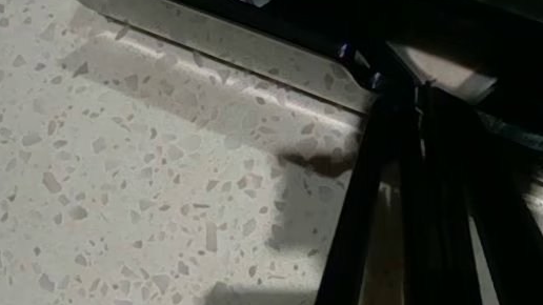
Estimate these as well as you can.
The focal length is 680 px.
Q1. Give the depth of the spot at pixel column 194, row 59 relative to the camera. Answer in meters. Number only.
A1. 0.193

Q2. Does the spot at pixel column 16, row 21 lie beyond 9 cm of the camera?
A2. Yes

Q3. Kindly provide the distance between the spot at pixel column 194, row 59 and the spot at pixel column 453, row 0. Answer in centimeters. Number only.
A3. 9.8

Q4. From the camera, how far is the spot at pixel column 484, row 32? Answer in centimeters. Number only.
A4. 11.3

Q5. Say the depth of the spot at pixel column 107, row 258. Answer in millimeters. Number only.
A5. 188

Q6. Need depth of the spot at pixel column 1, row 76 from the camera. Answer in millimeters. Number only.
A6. 208

